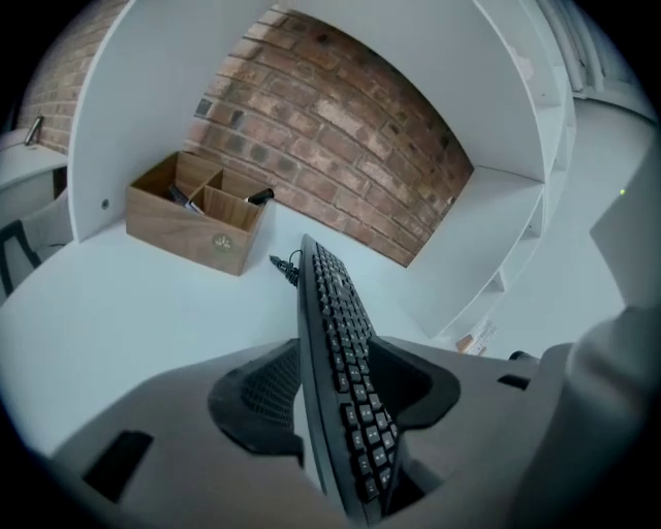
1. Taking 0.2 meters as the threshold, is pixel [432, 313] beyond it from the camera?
Yes
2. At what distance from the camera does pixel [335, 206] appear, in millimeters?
About 429 millimeters from the camera.
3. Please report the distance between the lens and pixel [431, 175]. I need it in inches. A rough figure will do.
Close to 17 inches.
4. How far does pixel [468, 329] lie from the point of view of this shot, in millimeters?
It's 453 millimeters away.
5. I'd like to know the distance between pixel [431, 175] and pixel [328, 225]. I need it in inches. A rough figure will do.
Close to 15 inches.
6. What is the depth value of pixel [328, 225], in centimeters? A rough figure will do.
Somewhere near 46 centimeters.
